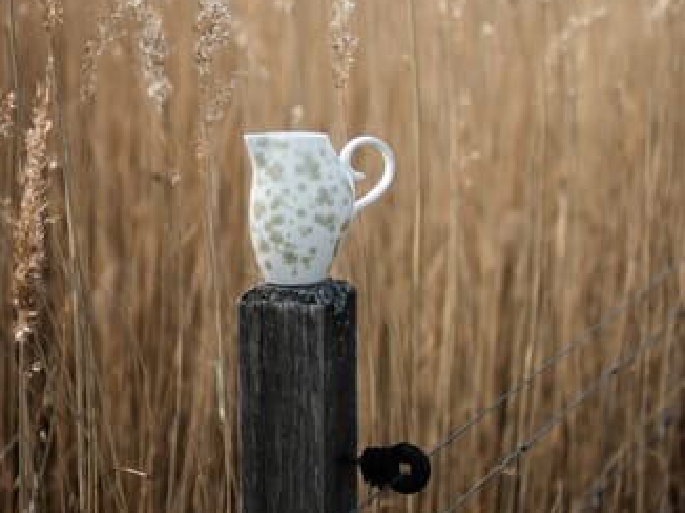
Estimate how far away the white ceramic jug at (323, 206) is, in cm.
94.3
